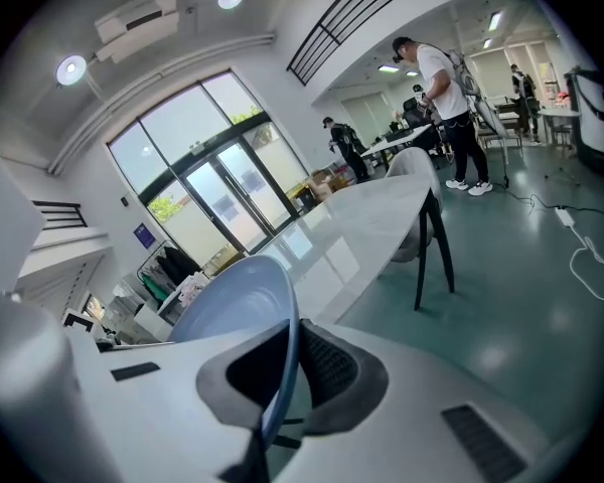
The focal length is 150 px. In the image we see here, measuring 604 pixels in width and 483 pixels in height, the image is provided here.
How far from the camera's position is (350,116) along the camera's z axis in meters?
3.955

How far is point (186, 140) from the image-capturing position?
243.3cm

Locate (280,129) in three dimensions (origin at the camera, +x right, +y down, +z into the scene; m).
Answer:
(-0.523, -2.791, 3.271)

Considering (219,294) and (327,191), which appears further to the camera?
(327,191)

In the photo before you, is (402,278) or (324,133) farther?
(324,133)

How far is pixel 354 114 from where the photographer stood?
4041 mm

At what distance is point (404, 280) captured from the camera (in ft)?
3.121

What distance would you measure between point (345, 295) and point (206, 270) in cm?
336.0

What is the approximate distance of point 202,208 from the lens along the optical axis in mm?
2795

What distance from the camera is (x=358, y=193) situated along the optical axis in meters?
0.728

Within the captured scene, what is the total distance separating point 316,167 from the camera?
3.585 m

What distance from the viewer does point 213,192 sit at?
2889 millimetres

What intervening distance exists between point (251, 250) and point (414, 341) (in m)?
3.290

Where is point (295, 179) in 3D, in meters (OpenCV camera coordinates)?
(-0.162, -1.571, 3.697)

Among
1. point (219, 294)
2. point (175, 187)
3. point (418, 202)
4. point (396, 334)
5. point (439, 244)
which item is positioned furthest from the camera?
point (175, 187)

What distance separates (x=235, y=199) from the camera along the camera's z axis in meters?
3.107

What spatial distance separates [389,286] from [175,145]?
4.284 meters

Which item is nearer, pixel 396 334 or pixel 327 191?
pixel 396 334

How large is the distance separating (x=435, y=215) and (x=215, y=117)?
167.50 inches

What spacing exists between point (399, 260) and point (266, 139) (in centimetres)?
393.2

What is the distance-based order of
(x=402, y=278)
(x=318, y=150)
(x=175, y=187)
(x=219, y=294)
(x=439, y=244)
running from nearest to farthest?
1. (x=219, y=294)
2. (x=439, y=244)
3. (x=402, y=278)
4. (x=175, y=187)
5. (x=318, y=150)

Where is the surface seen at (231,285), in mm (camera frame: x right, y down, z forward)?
(-97, 60, 191)

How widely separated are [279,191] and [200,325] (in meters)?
3.589
